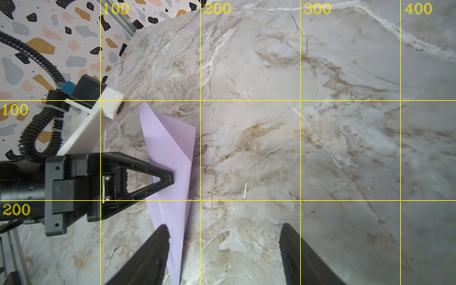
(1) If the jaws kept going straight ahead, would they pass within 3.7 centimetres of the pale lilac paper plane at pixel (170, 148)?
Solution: No
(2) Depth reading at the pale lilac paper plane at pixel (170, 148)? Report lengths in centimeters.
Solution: 21.4
